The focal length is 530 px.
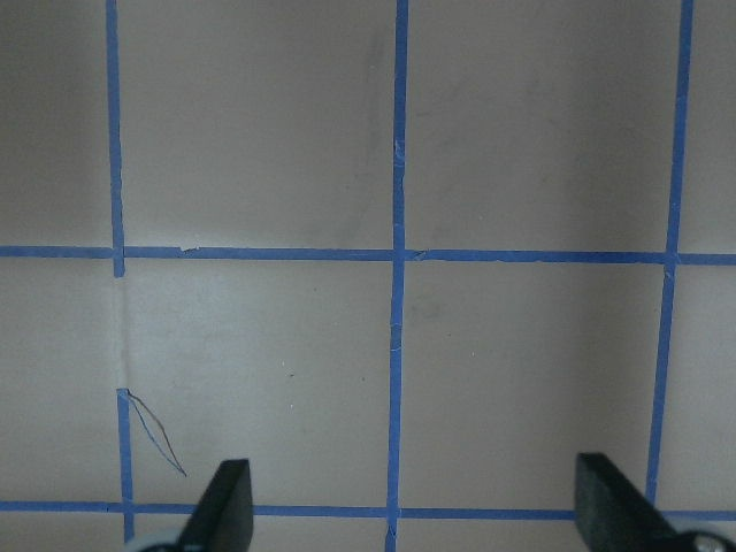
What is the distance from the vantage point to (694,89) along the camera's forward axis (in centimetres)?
45.1

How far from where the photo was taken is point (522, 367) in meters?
0.479

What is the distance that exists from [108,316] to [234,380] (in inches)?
4.88

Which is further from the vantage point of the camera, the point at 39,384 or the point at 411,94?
the point at 39,384

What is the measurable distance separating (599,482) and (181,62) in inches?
17.69

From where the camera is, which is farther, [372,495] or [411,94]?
[372,495]

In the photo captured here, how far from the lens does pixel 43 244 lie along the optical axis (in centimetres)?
46.8

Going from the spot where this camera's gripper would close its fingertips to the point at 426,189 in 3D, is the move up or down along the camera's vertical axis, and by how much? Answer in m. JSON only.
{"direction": "up", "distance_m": 0.133}

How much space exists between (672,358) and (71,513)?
1.864 ft

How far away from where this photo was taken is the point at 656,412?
1.585ft

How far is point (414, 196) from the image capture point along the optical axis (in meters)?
0.462

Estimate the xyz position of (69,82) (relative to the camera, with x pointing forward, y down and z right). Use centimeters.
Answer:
(45.2, -16.5, -25.5)

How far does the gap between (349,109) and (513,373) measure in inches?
10.72

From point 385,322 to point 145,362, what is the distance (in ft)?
0.717

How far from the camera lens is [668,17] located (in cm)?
44.5

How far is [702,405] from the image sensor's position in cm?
48.2

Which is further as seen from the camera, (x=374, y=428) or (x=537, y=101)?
(x=374, y=428)

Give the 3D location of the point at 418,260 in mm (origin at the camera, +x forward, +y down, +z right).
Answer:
(469, -14, 42)

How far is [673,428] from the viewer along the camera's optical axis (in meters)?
0.485

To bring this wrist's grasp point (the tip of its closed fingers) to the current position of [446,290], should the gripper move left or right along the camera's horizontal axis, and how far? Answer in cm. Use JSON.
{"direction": "right", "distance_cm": 5.6}

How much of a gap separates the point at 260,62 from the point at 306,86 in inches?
1.70

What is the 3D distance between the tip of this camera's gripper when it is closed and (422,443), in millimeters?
343

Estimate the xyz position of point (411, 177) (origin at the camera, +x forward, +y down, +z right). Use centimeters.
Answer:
(46.0, -8.5, 3.5)

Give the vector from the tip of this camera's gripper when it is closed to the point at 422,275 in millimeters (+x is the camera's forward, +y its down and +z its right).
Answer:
(310, -58, 34)

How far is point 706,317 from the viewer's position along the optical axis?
0.473 m
